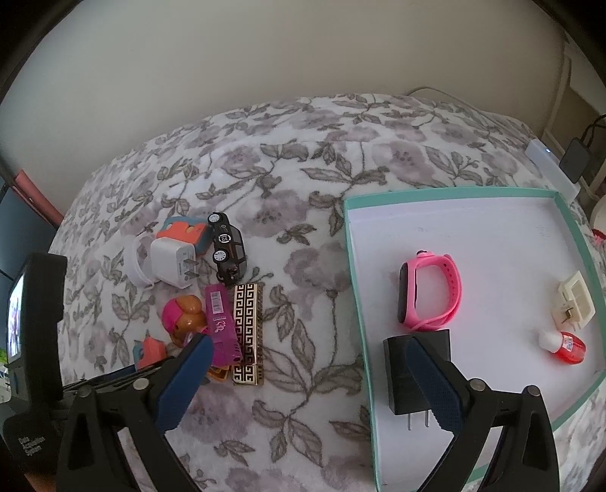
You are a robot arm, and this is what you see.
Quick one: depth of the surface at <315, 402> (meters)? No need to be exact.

~0.15 m

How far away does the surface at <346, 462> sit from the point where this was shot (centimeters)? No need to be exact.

~12 cm

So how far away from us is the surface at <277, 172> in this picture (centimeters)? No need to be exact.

~26 cm

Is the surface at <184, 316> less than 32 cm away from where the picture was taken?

yes

